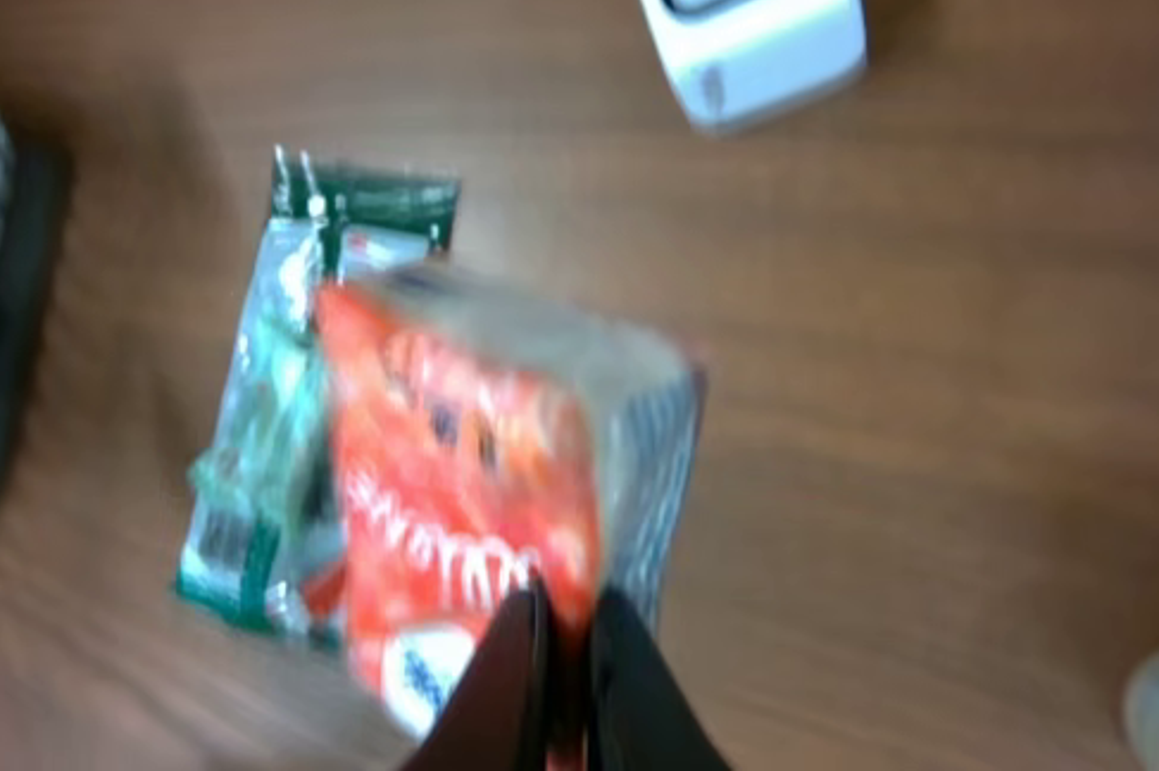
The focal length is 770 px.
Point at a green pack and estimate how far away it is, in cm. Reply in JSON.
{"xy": [362, 220], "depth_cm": 48.2}
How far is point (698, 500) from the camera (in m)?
0.385
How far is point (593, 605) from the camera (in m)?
0.086
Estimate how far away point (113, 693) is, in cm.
52.9
